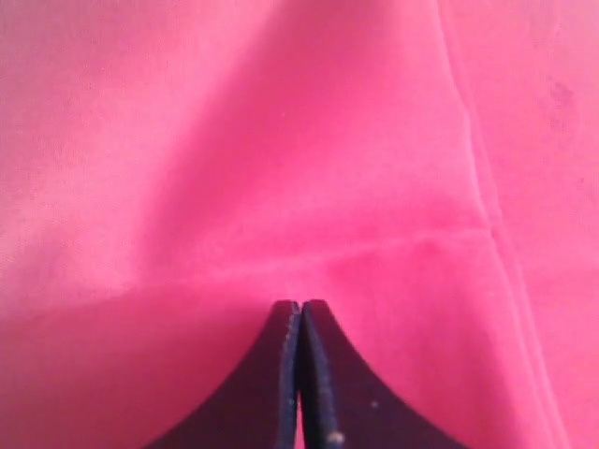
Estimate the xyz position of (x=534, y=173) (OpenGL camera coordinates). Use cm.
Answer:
(7.9, 1.1, -15.4)

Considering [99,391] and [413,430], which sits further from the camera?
[99,391]

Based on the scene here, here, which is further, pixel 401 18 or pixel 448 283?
pixel 401 18

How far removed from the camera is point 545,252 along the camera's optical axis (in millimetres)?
147

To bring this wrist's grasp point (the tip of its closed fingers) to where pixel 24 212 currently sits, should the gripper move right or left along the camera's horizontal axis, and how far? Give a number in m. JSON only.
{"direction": "left", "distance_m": 0.083}

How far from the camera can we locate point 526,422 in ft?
0.420

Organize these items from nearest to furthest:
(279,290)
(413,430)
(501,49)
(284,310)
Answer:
1. (413,430)
2. (284,310)
3. (279,290)
4. (501,49)

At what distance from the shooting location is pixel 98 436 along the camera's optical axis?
0.123 meters

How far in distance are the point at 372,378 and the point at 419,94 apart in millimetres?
109

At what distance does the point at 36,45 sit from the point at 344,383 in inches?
5.95

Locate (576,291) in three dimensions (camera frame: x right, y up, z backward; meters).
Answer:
(0.086, -0.026, -0.144)

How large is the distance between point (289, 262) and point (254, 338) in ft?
0.079

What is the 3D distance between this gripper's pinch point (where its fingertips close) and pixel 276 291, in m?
0.020

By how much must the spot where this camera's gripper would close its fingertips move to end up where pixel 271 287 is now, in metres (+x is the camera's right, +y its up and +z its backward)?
(-0.009, 0.010, -0.016)

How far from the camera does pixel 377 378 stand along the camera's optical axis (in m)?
0.081

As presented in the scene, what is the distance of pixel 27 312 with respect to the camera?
13.1cm

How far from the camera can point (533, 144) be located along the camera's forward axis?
0.517 ft

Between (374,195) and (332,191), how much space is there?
1.4 cm

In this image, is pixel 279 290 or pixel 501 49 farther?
pixel 501 49

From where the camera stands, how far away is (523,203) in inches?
5.94

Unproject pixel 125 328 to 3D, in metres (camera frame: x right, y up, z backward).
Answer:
(-0.048, -0.034, -0.131)

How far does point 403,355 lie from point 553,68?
115 mm

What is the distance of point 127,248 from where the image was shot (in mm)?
138

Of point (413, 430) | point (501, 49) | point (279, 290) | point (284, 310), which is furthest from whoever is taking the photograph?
point (501, 49)

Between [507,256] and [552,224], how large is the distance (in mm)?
20

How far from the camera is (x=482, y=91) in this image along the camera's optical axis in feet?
0.532

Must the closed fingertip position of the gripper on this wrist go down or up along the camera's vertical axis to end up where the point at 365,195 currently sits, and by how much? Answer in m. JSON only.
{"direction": "up", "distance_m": 0.038}
